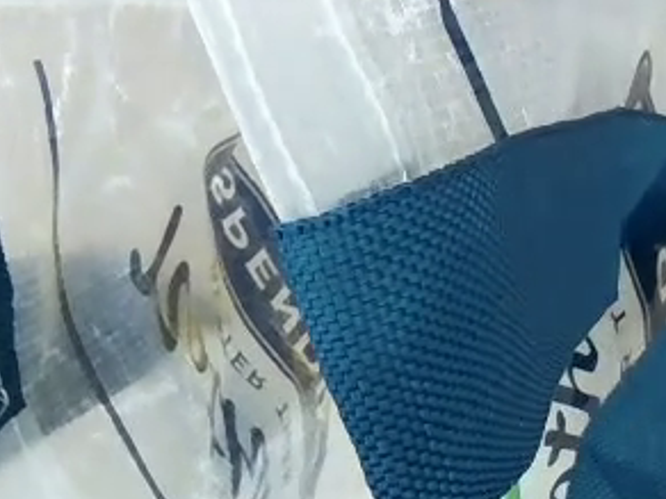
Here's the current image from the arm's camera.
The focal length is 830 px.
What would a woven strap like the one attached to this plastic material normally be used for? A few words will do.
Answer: Carrying a bag
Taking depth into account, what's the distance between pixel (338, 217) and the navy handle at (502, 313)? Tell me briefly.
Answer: The vector from pixel (338, 217) to the navy handle at (502, 313) has a length of 2.6 centimeters.
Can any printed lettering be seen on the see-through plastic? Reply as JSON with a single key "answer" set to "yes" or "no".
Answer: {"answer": "yes"}
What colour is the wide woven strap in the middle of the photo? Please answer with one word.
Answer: Blue
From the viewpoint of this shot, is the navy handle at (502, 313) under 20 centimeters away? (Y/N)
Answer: Y.
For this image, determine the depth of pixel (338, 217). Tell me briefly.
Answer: The camera is separated from pixel (338, 217) by 8.5 centimeters.
